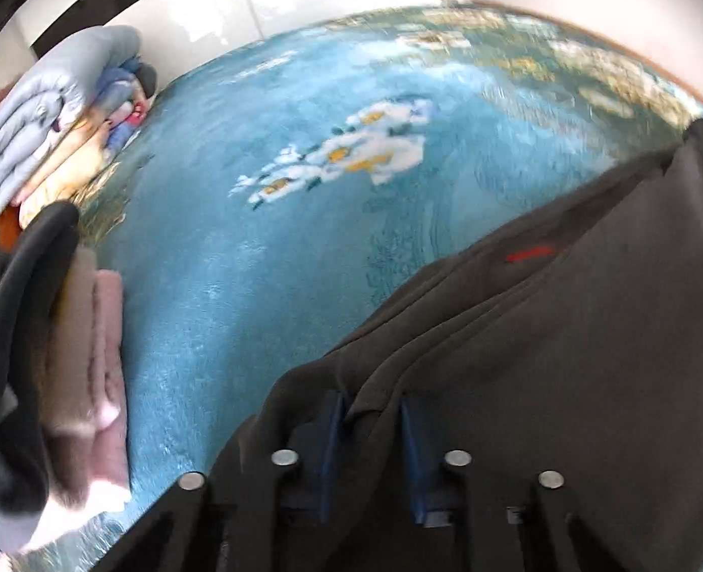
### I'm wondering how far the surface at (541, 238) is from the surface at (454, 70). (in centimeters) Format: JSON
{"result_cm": 35.2}

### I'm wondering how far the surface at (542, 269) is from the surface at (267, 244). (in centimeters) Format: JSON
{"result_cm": 19.3}

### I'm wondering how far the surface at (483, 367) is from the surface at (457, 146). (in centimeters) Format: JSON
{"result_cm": 20.9}

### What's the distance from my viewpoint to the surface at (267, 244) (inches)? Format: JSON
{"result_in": 9.3}

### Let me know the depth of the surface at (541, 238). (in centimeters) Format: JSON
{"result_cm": 16.7}

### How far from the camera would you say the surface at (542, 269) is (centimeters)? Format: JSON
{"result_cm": 15.3}

